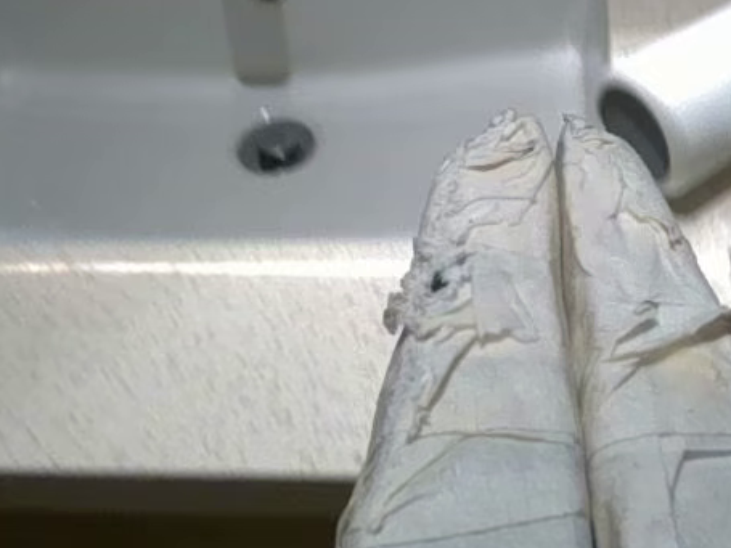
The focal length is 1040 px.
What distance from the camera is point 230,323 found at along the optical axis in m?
0.506

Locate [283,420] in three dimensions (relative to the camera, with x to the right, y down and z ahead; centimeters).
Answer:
(-3.5, 6.5, 46.8)

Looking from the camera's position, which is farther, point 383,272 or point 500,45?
point 500,45

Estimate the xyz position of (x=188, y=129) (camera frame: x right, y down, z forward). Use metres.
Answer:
(-0.135, -0.112, 0.808)

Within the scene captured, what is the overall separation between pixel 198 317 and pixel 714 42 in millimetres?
285

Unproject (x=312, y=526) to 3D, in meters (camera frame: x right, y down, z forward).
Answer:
(-0.026, 0.130, 0.547)

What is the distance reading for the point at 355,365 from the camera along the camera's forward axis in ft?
1.581

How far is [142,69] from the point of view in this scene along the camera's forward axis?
82.3cm

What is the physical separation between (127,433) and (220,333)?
0.205 feet

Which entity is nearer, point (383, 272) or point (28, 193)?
point (383, 272)

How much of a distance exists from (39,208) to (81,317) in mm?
277

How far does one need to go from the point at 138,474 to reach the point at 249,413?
54 mm

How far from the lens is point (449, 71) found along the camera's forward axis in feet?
2.561

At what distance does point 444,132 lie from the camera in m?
0.762

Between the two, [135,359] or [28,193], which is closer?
[135,359]

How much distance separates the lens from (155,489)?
0.479 meters

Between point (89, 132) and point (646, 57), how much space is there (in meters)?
0.478

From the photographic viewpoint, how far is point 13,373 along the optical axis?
507 millimetres

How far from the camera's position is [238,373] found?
488 mm

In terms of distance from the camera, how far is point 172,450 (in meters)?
0.468

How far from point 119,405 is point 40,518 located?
0.124 meters
